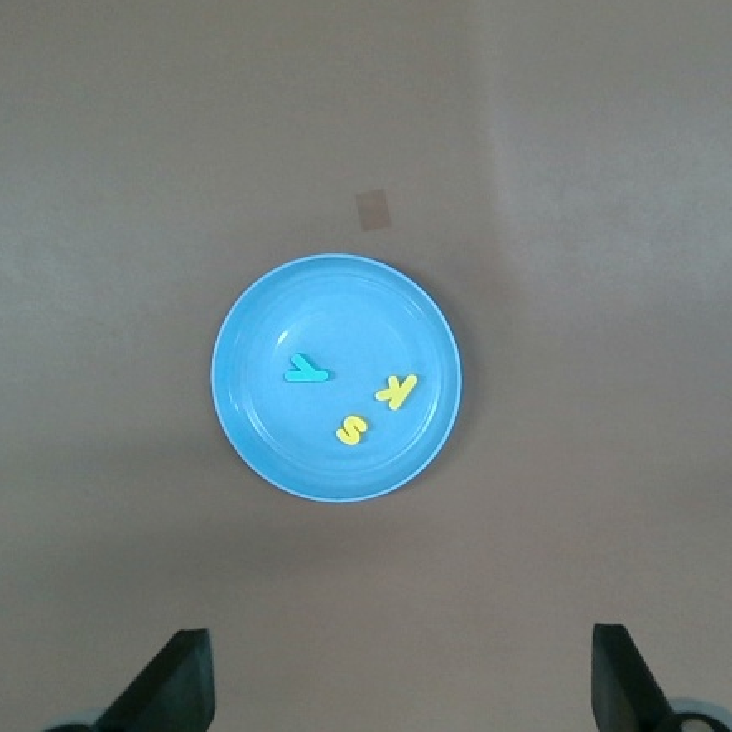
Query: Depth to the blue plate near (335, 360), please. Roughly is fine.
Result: The depth is 53 cm.
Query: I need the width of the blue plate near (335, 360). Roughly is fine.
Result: About 20 cm, judging by the image.
